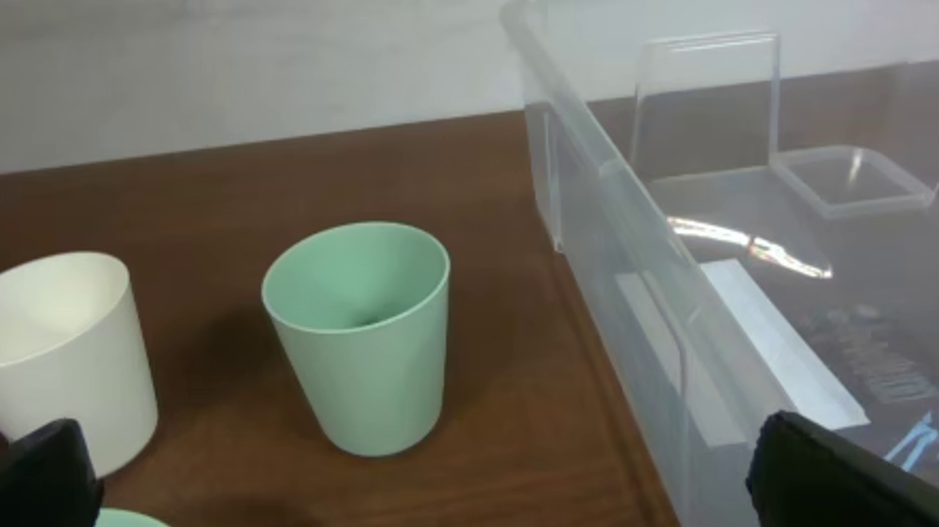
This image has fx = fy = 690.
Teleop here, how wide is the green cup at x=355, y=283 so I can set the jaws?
about 6.6 centimeters

